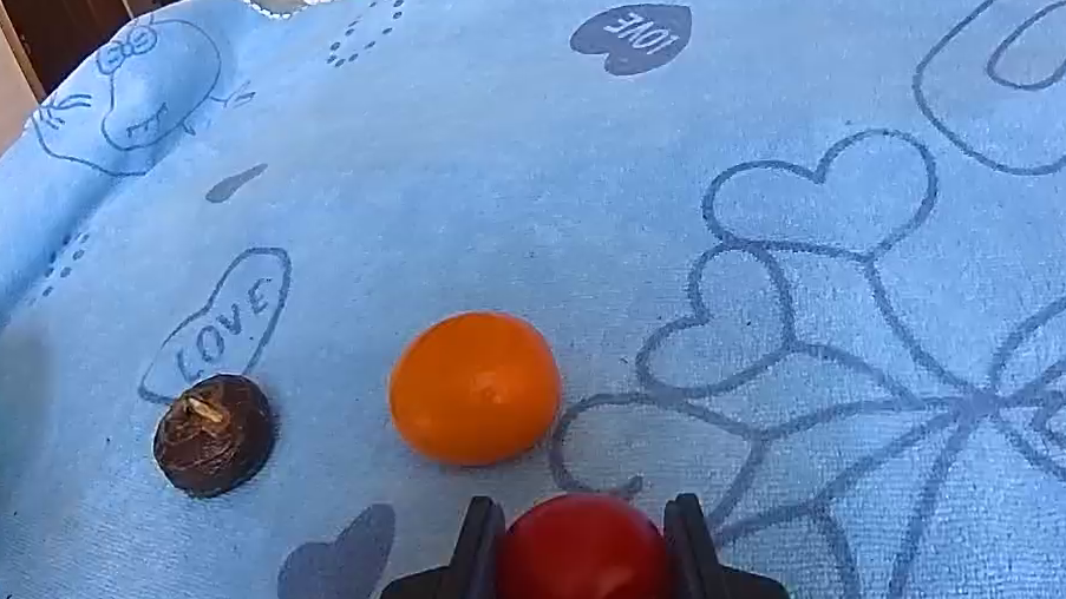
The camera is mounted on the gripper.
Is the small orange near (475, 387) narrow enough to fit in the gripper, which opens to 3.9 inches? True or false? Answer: True.
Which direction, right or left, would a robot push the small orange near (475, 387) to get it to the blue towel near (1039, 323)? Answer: right
